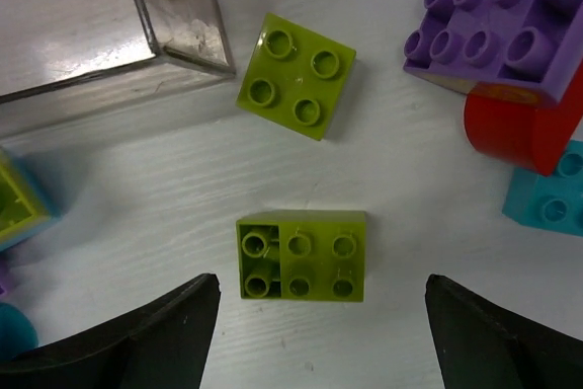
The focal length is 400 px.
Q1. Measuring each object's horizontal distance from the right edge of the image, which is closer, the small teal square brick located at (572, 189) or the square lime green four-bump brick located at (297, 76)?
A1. The small teal square brick.

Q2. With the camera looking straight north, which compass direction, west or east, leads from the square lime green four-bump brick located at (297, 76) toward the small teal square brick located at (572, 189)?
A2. East.

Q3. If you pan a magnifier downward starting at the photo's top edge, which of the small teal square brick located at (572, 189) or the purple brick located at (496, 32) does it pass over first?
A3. The purple brick.

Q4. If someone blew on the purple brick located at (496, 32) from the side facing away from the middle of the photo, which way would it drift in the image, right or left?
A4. Left.

